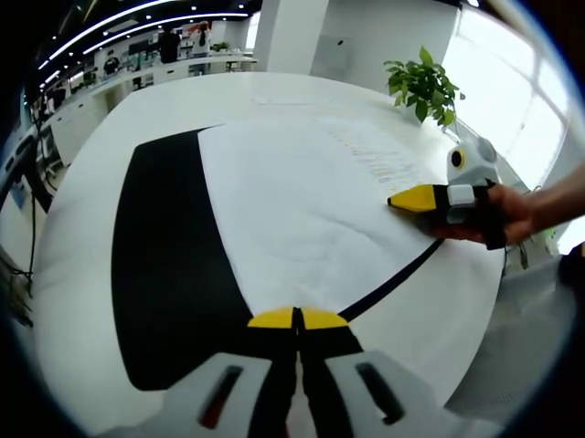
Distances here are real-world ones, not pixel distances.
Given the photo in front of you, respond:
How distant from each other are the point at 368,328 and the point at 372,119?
540 millimetres

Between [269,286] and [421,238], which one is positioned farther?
[421,238]

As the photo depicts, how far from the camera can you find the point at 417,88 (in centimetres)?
54.7

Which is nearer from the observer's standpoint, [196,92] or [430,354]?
[430,354]

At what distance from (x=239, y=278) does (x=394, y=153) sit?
0.329 m

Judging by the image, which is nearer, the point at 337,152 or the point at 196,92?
the point at 337,152

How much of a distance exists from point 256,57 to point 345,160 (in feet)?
10.085

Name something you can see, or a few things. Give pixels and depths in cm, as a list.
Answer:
- black cover (164,274): 11.9 cm

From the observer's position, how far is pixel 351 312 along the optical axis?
128 mm

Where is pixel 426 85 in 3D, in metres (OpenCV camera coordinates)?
(0.557, -0.568, 0.520)

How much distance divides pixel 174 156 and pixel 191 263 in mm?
163

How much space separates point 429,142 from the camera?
50.1cm

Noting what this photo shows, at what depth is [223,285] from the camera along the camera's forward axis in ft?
0.412

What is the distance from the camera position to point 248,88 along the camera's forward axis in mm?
475

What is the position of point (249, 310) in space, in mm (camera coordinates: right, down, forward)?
(-31, 62, 117)

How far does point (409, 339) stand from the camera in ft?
0.381

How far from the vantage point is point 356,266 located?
0.488ft

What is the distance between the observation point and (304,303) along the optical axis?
0.409 feet
